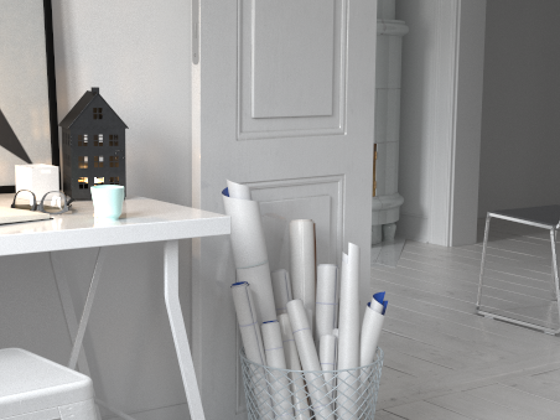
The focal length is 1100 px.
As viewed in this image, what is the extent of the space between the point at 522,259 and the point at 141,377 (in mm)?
3757

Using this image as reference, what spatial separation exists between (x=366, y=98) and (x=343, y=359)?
0.81 m

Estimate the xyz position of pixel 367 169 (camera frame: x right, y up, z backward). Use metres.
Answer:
(0.26, 0.12, -3.23)

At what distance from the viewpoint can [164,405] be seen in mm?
2983

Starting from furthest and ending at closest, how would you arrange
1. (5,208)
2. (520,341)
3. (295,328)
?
(520,341), (295,328), (5,208)

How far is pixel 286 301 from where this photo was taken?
2.92 meters

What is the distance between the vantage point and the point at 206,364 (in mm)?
2863

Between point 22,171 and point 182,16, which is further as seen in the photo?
point 182,16

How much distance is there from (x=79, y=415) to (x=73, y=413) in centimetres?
1

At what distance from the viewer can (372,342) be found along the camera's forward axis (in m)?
2.86

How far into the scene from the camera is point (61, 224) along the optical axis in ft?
6.84

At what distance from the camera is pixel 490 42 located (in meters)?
7.79

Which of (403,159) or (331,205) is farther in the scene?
(403,159)

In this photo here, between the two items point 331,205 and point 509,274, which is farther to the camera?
point 509,274

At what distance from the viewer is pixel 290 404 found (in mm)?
2677

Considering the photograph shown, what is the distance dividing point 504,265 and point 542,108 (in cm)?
250

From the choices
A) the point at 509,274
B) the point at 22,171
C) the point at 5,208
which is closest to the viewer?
the point at 5,208

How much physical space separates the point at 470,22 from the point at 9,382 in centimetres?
508

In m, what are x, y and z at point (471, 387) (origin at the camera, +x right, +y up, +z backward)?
(0.66, -0.61, -3.72)

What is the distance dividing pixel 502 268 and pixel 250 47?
3433 mm

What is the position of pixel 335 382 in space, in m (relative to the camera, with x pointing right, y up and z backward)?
(0.14, -0.44, -2.82)

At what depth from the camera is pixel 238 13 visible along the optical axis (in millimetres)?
2823

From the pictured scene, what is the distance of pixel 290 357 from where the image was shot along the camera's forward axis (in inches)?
111
